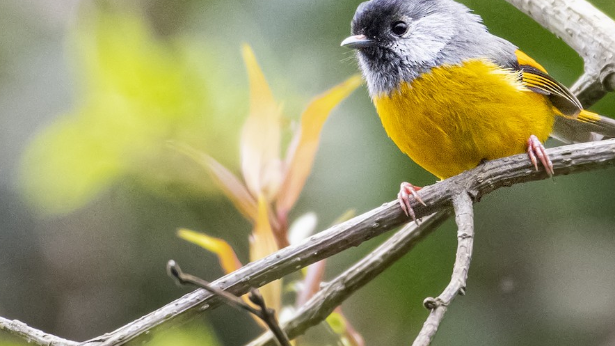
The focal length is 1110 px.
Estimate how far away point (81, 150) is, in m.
0.40
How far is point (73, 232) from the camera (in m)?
0.45
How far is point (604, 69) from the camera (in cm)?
34.0
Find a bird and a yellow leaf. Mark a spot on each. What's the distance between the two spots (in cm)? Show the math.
Bird: pixel (460, 88), depth ~ 34.6 cm
Yellow leaf: pixel (261, 134), depth ~ 34.5 cm
Offset in the image plane ~ 6.4 cm
Depth offset = 34.6 - 34.5 = 0.1 cm
Total distance = sqrt(offset in the image plane**2 + depth offset**2) = sqrt(6.4**2 + 0.1**2) = 6.4 cm
